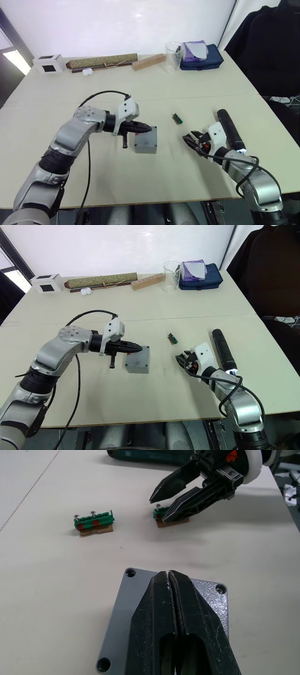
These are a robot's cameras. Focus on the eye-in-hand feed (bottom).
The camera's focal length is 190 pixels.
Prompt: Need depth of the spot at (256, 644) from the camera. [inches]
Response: It's roughly 6.3 inches from the lens.

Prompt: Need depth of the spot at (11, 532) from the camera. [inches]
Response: It's roughly 9.4 inches from the lens.

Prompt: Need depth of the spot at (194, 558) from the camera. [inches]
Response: It's roughly 8.4 inches from the lens.

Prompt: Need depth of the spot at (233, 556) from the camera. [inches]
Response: It's roughly 8.5 inches from the lens.

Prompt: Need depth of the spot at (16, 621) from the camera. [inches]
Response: It's roughly 6.7 inches from the lens.

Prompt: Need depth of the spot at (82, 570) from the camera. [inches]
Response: It's roughly 8.0 inches from the lens.

